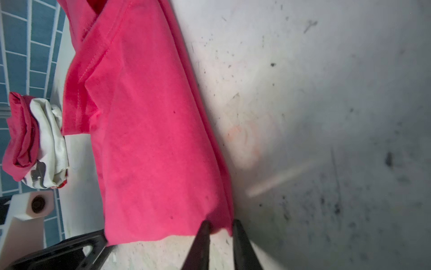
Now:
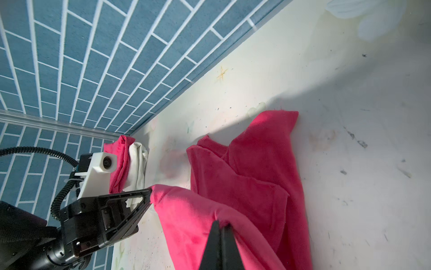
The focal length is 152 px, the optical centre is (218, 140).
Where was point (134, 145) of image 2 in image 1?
[35, 102]
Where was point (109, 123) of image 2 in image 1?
[6, 92]
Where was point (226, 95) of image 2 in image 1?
out of view
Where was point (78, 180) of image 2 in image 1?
moved
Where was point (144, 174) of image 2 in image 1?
[63, 136]
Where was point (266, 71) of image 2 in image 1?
out of view
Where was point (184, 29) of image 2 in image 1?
out of view
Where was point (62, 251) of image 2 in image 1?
out of view
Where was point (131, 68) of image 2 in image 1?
out of view
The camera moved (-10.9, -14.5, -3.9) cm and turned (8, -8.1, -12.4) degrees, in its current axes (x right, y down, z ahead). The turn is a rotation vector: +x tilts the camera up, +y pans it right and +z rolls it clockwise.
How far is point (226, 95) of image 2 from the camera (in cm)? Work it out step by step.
Same point in image 1: out of view, so can't triangulate
Estimated depth ≈ 31.2 cm
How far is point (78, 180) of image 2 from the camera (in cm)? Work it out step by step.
Same point in image 1: it moved, so can't triangulate
Estimated depth ≈ 22.7 cm
